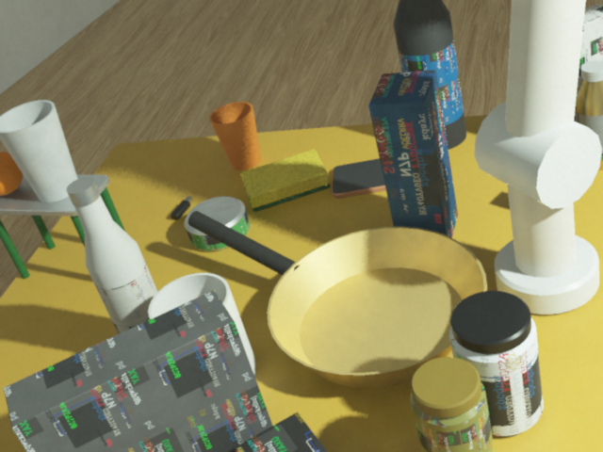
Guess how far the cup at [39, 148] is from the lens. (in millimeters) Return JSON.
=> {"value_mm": 1047}
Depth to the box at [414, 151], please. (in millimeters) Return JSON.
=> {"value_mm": 960}
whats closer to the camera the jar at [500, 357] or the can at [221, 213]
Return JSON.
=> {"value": "jar"}
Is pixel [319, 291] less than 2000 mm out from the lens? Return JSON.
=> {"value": true}
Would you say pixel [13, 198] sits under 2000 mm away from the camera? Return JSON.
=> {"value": true}
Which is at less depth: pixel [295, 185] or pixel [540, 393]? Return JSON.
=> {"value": "pixel [540, 393]"}
